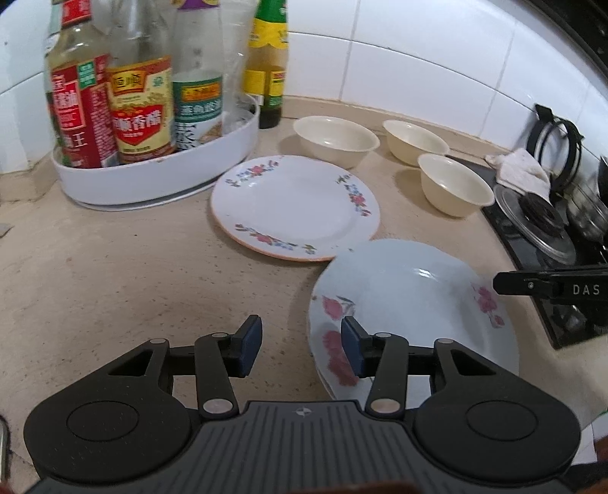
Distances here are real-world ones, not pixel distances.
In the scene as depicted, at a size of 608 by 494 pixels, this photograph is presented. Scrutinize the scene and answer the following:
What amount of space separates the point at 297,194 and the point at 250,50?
9.88 inches

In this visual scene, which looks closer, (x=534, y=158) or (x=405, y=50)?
(x=405, y=50)

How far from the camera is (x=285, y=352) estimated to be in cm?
18.7

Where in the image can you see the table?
[132,274]

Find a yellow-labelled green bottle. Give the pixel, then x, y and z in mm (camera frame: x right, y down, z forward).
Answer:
[268,64], at (-49, -284, 352)

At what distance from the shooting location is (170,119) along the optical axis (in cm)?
23.3

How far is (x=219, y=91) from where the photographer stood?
25.6 cm

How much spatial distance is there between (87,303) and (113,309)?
0.095 feet

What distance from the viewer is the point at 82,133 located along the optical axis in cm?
18.9

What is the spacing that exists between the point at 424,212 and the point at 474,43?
1.306ft

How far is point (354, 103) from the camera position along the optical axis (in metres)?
0.47

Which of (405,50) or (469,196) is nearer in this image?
(469,196)

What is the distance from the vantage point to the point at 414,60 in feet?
1.32

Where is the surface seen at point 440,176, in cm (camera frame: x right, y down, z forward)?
(20.2, -11.5, 36.6)

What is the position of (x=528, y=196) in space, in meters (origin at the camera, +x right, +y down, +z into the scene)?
(0.388, -0.100, 0.362)

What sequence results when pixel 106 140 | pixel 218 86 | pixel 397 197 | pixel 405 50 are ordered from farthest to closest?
pixel 405 50, pixel 397 197, pixel 218 86, pixel 106 140

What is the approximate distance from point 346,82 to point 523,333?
48.0cm

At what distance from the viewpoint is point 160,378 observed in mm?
68

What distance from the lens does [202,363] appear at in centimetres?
7.9
